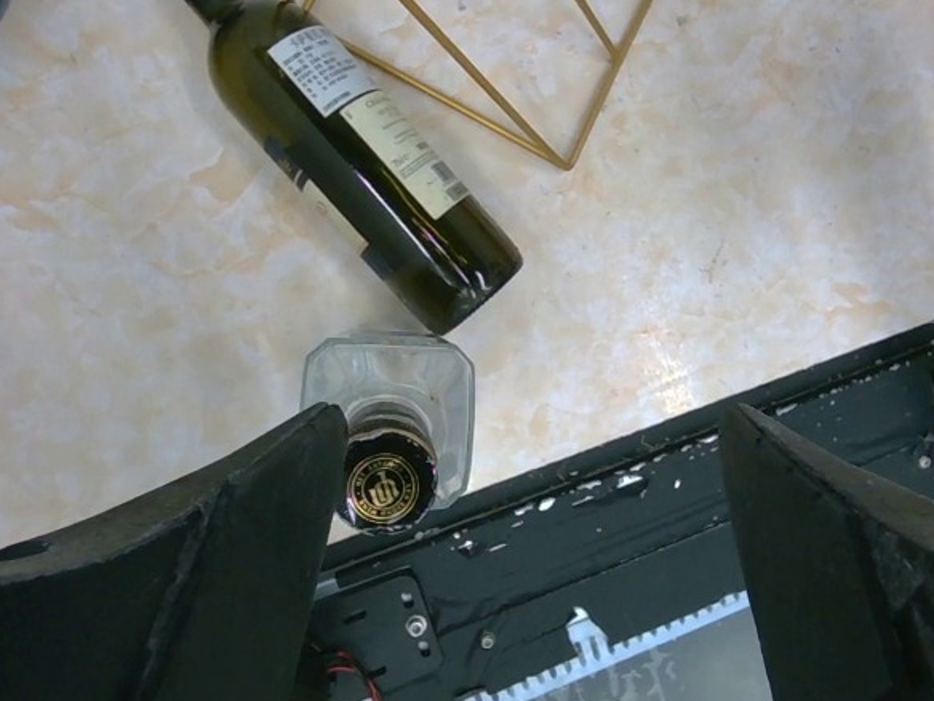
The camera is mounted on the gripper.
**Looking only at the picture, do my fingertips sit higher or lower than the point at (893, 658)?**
In the picture, the fingertips appear higher than the point at (893, 658).

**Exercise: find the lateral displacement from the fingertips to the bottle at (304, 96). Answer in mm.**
120 mm left.

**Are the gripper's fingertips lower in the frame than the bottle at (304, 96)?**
Yes.

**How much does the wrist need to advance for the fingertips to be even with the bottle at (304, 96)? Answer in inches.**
9.8 in ahead.

